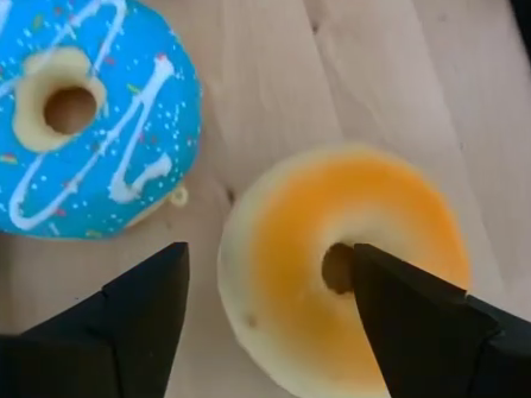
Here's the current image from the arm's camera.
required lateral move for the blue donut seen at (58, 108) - left
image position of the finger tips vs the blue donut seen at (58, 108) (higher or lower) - lower
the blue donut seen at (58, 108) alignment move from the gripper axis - left: 7.2 cm, then up: 3.7 cm
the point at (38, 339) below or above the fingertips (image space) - below
